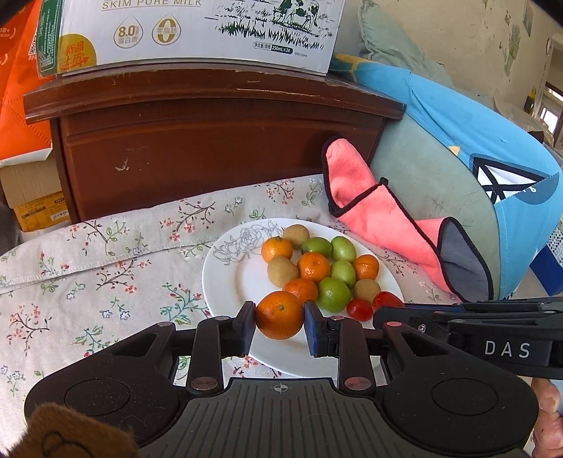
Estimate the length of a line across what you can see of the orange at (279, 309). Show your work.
Real size ~ 2.8 cm
Edges: (279, 291), (279, 339)
Size in the image = 339 - 291 = 48 px
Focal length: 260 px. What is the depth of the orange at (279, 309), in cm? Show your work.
Depth = focal length * real size / size in the image = 260 * 2.8 / 48 = 15.2 cm
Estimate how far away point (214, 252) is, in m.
0.249
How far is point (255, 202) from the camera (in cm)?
30.0
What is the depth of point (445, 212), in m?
0.337
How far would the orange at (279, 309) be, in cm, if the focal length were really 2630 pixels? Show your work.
Depth = focal length * real size / size in the image = 2630 * 2.8 / 48 = 153.4 cm
